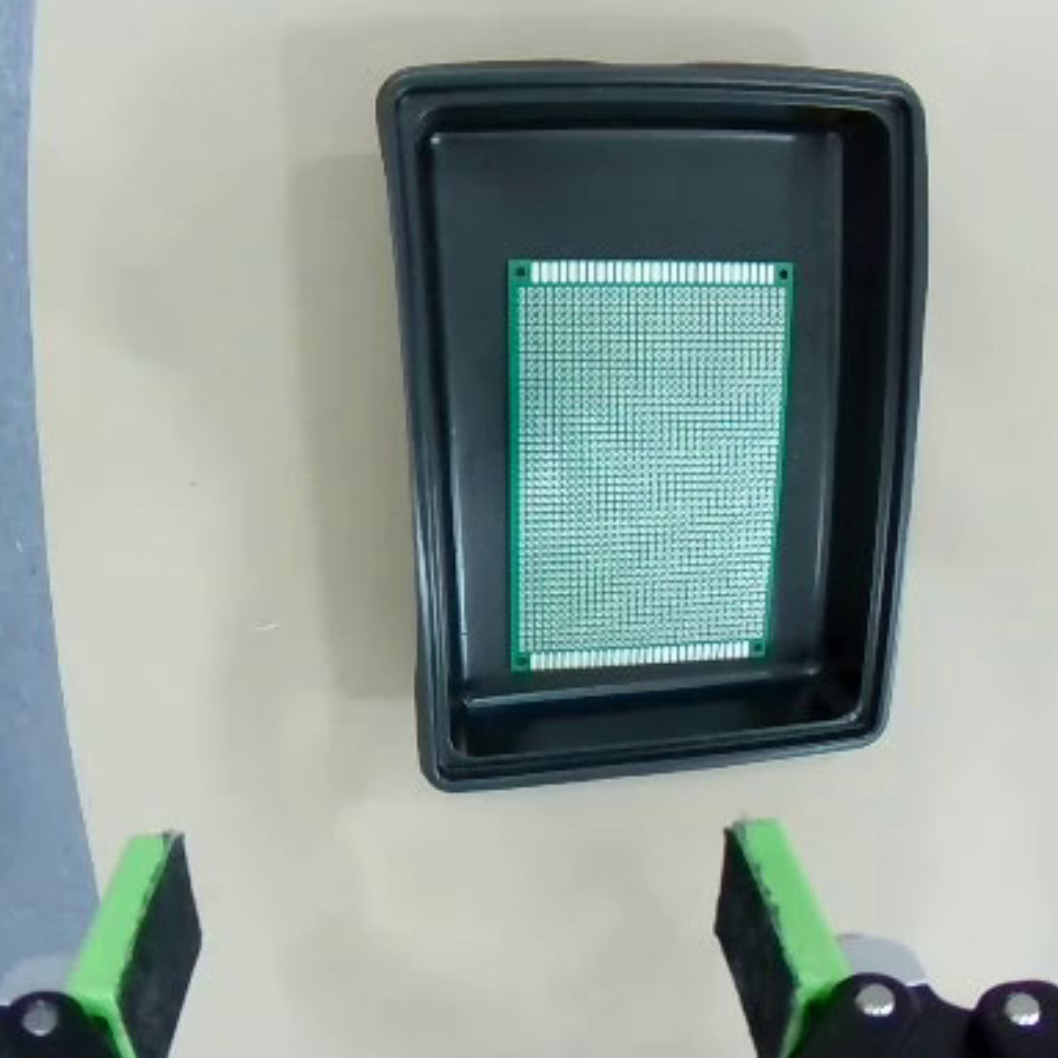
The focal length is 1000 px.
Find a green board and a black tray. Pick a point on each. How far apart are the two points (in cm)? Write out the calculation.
Green board: at (650, 366), depth ≈ 26.5 cm
Black tray: at (556, 158), depth ≈ 24.4 cm
Gap in the image plane ≈ 5.8 cm
Depth gap = 26.5 - 24.4 = 2.1 cm
Distance = √(gap in the image plane² + depth gap²) = √(5.8² + 2.1²) = 6.2 cm
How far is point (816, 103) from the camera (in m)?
0.22
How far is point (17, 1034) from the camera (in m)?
0.09
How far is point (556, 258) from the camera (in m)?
0.25
